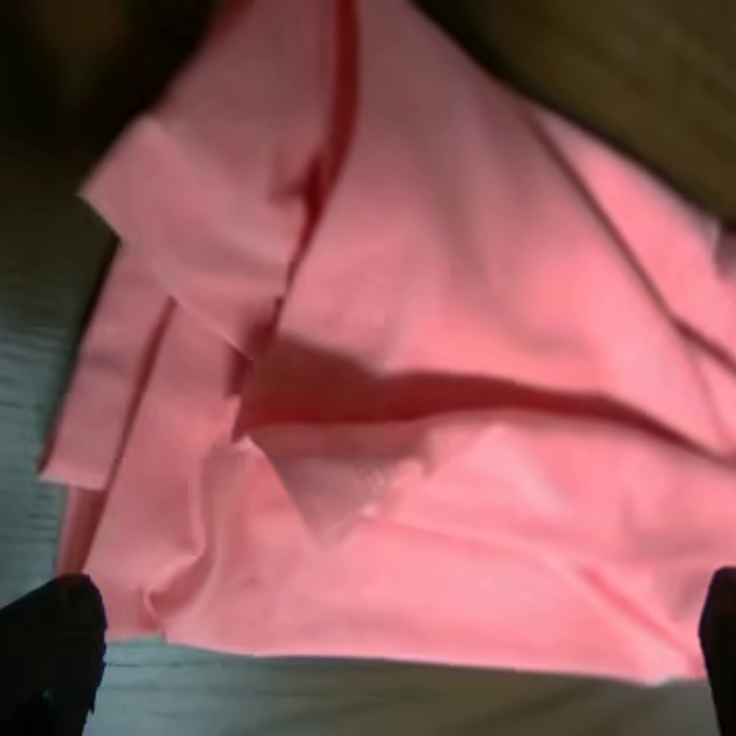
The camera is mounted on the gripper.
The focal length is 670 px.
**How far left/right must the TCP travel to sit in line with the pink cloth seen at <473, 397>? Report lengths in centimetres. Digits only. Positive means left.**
-2.2

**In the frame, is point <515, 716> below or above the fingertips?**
below

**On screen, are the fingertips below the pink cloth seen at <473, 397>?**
yes

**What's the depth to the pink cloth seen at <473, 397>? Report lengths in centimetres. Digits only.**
16.7

